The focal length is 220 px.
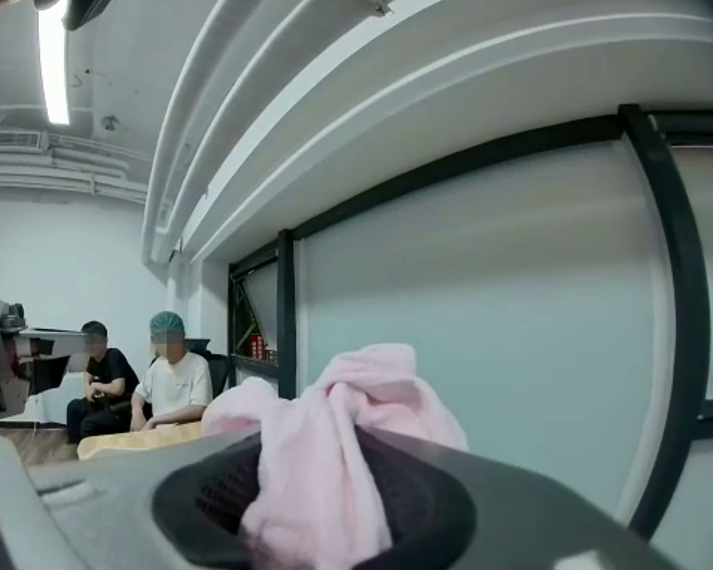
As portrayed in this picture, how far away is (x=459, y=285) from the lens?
2.662 ft

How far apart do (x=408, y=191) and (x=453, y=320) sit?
1.849 feet

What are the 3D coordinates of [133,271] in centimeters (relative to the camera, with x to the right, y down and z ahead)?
(-273.2, -26.6, 197.3)

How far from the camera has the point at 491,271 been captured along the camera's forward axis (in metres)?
0.745

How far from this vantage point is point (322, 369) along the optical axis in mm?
1181

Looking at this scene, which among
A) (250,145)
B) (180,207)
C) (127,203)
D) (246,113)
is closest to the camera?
(246,113)

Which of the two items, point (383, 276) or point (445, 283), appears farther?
point (383, 276)

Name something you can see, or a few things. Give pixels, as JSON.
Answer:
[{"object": "pink cloth", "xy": [331, 448]}]

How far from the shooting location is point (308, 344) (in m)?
1.274

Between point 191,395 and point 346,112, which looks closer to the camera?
point 346,112

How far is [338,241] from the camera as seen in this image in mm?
1220

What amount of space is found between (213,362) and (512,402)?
1.575 m

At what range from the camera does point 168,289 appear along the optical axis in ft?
6.668

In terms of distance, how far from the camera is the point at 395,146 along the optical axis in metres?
0.758

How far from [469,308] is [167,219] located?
3181 mm

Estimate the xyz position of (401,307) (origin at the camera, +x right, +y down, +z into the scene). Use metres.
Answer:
(0.188, 0.091, 0.942)

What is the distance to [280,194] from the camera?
3.229 ft

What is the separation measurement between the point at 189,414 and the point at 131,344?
2.067m
